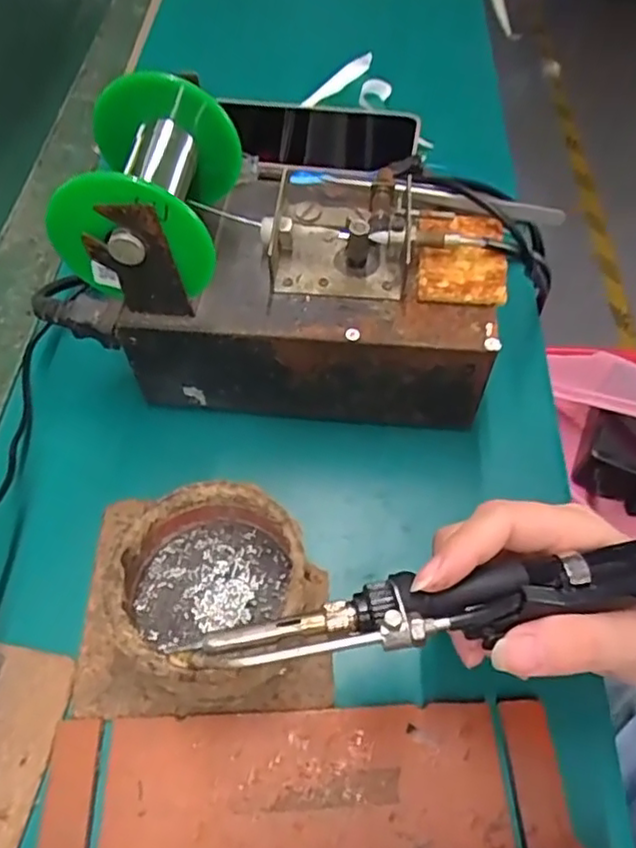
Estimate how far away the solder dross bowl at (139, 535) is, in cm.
27.9
